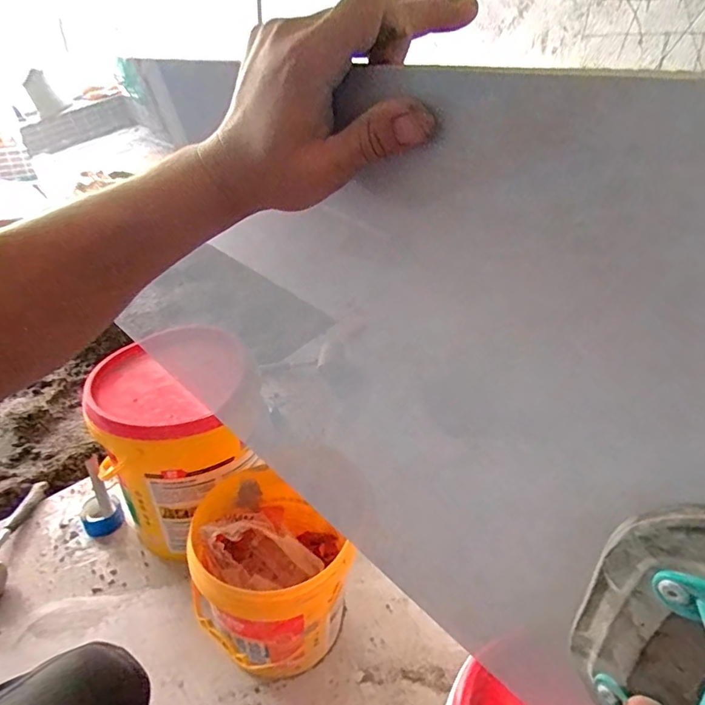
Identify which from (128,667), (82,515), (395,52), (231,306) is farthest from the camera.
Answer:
(231,306)

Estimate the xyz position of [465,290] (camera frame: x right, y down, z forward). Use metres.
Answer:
(0.064, -0.035, 0.274)

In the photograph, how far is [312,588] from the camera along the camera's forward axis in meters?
0.636

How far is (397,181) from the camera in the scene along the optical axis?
248 mm

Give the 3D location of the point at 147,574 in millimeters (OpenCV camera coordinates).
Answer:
(-381, 412, 898)

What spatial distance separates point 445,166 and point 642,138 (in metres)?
0.088

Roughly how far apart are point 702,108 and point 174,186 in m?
0.239

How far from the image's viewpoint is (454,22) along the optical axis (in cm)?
25.0

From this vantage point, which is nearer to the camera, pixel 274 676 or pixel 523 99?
pixel 523 99

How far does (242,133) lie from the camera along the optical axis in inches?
10.00

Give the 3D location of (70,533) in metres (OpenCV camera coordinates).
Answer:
(-0.563, 0.362, 0.964)

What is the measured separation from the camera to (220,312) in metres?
1.728

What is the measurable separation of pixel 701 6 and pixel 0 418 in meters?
2.119

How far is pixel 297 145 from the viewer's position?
0.239m

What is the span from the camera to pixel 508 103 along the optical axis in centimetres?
19.6

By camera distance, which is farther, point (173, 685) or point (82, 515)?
point (82, 515)

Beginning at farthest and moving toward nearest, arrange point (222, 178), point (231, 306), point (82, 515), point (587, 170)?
point (231, 306), point (82, 515), point (222, 178), point (587, 170)

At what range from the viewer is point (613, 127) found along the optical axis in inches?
6.73

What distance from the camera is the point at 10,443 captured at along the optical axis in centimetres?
121.0

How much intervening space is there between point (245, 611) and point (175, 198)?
1.878ft

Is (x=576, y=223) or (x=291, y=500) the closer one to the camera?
(x=576, y=223)

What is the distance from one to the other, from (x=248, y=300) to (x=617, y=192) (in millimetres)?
1614

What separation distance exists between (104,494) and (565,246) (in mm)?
1048
